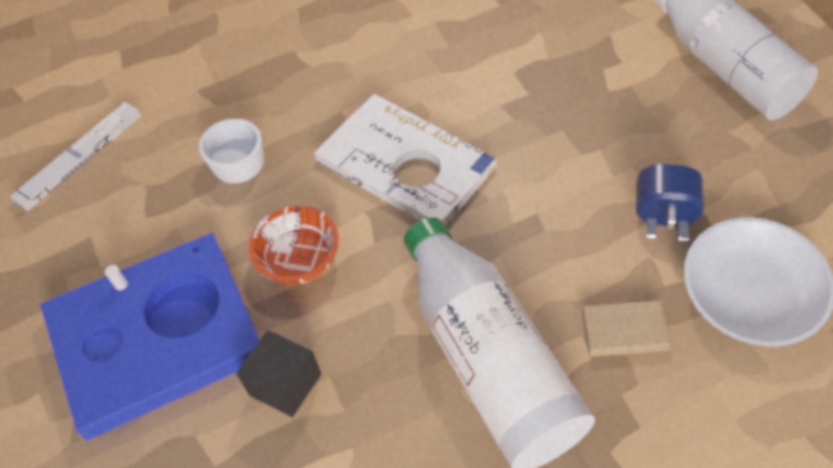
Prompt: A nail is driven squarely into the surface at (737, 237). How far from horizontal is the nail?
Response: about 50 deg

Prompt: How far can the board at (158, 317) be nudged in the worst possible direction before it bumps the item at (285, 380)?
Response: about 4 millimetres

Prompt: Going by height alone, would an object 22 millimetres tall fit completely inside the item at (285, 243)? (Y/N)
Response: N

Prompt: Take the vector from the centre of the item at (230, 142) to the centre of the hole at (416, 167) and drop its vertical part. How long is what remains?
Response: about 137 millimetres

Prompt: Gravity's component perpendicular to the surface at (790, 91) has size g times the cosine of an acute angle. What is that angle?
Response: about 89 deg

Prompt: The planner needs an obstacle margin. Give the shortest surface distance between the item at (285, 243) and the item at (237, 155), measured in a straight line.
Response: about 49 millimetres

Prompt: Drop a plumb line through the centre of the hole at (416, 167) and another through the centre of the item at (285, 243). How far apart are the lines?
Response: about 106 millimetres

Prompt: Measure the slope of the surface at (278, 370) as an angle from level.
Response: about 0 deg

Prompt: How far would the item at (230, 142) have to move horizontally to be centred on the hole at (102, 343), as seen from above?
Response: about 169 millimetres

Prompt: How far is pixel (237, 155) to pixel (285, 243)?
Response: about 91 millimetres

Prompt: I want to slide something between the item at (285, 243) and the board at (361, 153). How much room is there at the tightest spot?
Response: about 42 millimetres

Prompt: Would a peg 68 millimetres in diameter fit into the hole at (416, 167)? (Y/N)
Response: N

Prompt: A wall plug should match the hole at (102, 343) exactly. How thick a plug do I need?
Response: about 25 millimetres

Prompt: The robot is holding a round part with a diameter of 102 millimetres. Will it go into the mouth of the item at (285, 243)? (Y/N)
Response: N

